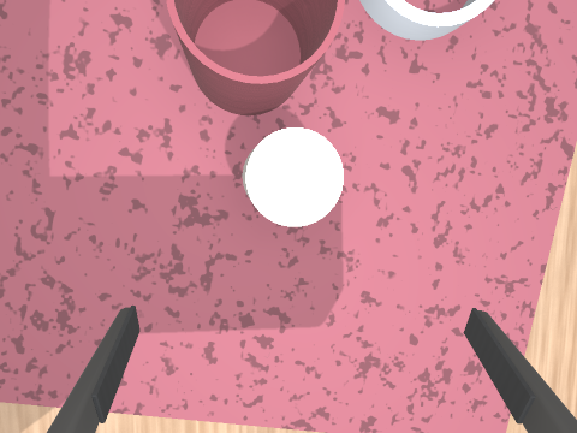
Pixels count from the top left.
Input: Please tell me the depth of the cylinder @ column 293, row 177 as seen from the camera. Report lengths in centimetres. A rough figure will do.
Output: I'd say 20 centimetres.
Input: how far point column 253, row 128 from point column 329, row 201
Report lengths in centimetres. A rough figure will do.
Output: The distance is about 8 centimetres.
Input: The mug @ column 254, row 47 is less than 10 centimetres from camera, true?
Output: no
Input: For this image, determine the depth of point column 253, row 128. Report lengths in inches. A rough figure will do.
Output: About 10 inches.
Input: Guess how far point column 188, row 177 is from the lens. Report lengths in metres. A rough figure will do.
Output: About 0.25 metres from the camera.
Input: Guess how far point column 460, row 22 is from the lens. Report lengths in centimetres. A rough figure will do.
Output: The depth is 24 centimetres.
